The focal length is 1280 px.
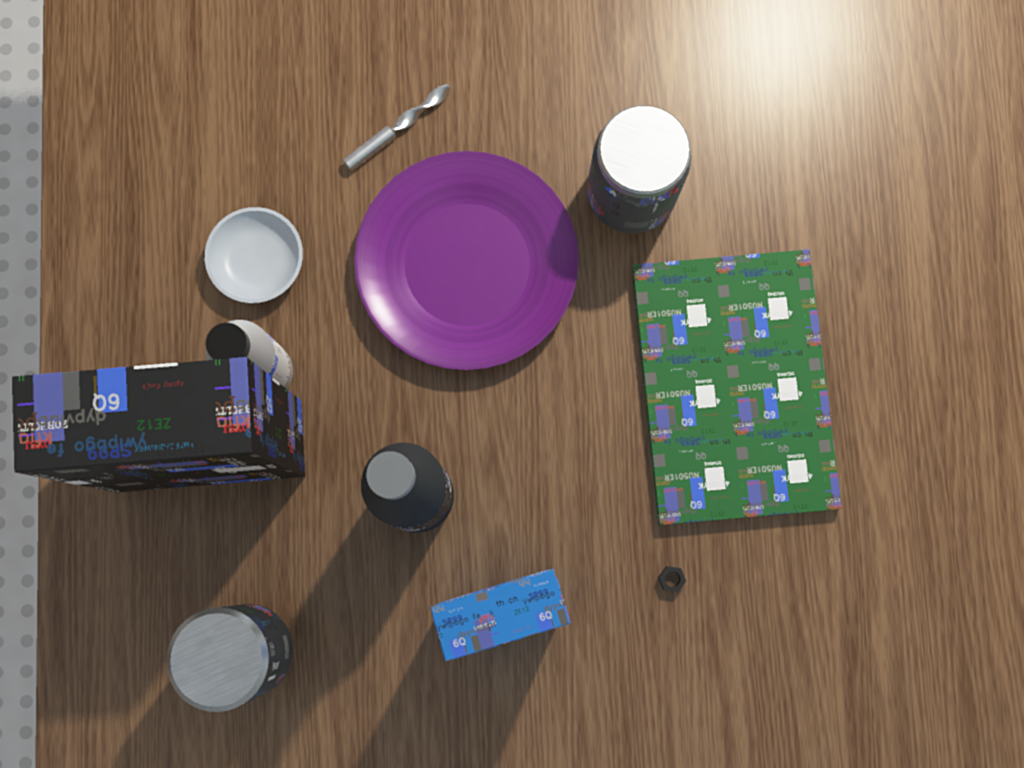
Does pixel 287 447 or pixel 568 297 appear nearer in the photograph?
pixel 287 447

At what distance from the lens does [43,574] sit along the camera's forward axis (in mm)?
1041

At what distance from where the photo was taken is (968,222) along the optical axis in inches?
42.55

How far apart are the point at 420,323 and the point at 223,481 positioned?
20.5cm

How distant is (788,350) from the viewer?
1.051 m

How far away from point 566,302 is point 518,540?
0.198 metres

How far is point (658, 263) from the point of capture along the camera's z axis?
3.484 ft

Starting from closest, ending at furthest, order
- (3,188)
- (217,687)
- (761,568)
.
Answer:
(217,687) < (761,568) < (3,188)

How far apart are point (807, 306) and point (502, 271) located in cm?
25.4

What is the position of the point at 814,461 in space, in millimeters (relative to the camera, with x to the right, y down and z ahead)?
(245, 63, 1038)

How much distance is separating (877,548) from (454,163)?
1.542 feet

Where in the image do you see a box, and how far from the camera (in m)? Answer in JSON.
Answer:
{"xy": [499, 614], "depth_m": 0.861}

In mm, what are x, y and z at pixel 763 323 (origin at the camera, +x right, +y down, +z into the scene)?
(207, -50, 1054)

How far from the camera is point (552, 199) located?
3.486 feet

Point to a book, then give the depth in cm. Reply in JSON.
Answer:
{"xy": [735, 387], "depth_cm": 104.7}

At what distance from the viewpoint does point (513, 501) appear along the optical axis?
3.439 feet

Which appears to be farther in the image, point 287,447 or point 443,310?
point 443,310

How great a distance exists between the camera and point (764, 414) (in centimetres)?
104.3

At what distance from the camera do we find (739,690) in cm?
102.6
